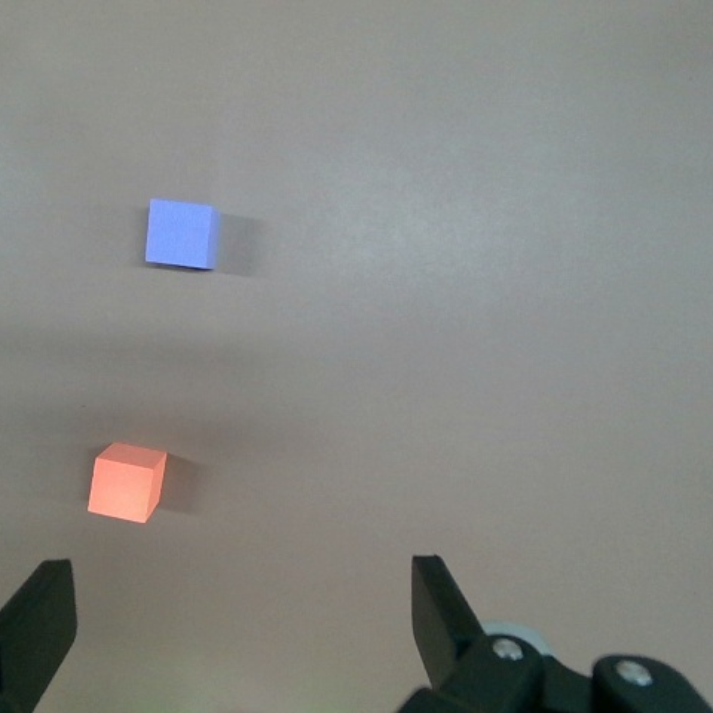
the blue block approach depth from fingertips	40.9 cm
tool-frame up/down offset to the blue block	Up 13.8 cm
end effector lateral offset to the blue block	Left 8.0 cm
